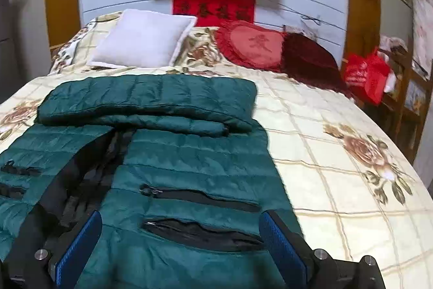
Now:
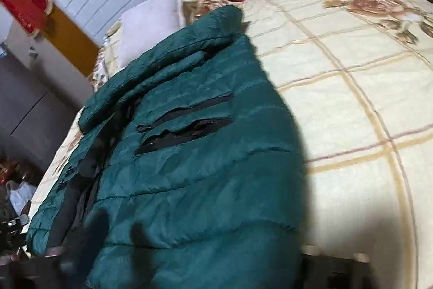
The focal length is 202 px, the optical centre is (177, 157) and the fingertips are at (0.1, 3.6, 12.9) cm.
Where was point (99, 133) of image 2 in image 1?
[75, 153]
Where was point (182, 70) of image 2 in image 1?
[194, 132]
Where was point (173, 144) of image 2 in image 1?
[208, 247]
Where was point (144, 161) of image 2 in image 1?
[173, 254]
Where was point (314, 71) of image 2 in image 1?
[317, 205]
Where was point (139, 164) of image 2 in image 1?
[167, 255]
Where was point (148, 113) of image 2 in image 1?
[151, 168]
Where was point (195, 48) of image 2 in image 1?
[218, 118]
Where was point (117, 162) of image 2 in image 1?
[116, 227]
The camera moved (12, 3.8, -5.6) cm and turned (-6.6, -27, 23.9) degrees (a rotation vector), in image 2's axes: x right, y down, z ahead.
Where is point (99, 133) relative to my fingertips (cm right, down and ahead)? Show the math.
Same point in image 1: (75, 153)
Lens distortion: large, but it has little effect on this depth
Without the rotation = (75, 153) rotated by (6.6, 27, -23.9) degrees = (177, 150)
Parallax in x = 177 − 99 = 78 px
Pixels from centre = 177 − 177 = 0 px
Depth = (focal length × move right − pixels from centre × move ahead) ÷ parallax = (202 × 12 − 0 × (-5.6)) ÷ 78 = (2424 − 0) ÷ 78 = 2424 ÷ 78 = 31.1 cm
Right of the camera ≈ -12.8 cm
Down from the camera ≈ -3.8 cm
From the fingertips = (right, down, depth) − fingertips = (-12.8, -3.8, 31.1) − (0.1, 3.6, 12.9) = (-12.9, -7.4, 18.2) cm
Would the fingertips close on that exact spot? no
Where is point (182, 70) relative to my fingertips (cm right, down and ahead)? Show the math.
Same point in image 1: (194, 132)
Lens distortion: small
Without the rotation = (194, 132) rotated by (6.6, 27, -23.9) degrees = (280, 74)
Parallax in x = 280 − 182 = 98 px
Pixels from centre = 280 − 177 = 103 px
Depth = (focal length × move right − pixels from centre × move ahead) ÷ parallax = (202 × 12 − 103 × (-5.6)) ÷ 98 = (2424 − (-576.8)) ÷ 98 = 3000.8 ÷ 98 = 30.6 cm
Right of the camera ≈ 0.9 cm
Down from the camera ≈ -14.1 cm
From the fingertips = (right, down, depth) − fingertips = (0.9, -14.1, 30.6) − (0.1, 3.6, 12.9) = (0.8, -17.7, 17.7) cm
Would the fingertips close on that exact spot? no
